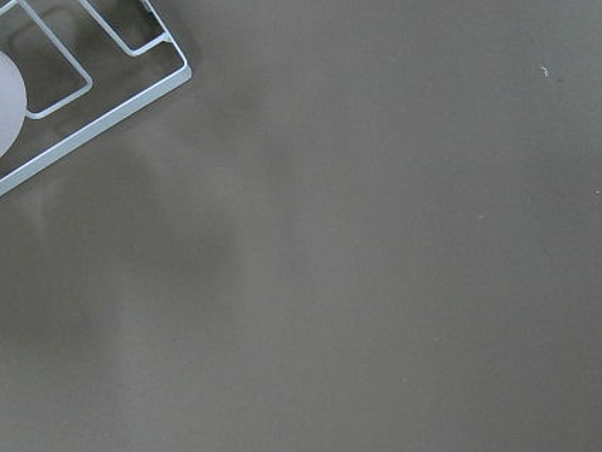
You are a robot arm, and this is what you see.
<question>does the spot at column 176, row 288 sit further than 28 centimeters away from the lens
a: No
b: Yes</question>
<answer>b</answer>
<question>If you stretched a string from the spot at column 176, row 288 straight to the spot at column 540, row 60, how long would it be?
a: 59.1 centimeters
b: 27.1 centimeters</question>
<answer>b</answer>
<question>distance from camera to the spot at column 373, row 125?
a: 42.0 centimeters
b: 22.7 centimeters
c: 144.4 centimeters
d: 77.9 centimeters</question>
<answer>a</answer>
<question>Need to know if the spot at column 196, row 226 is further from the camera than the spot at column 0, row 145.
a: No
b: Yes</question>
<answer>b</answer>
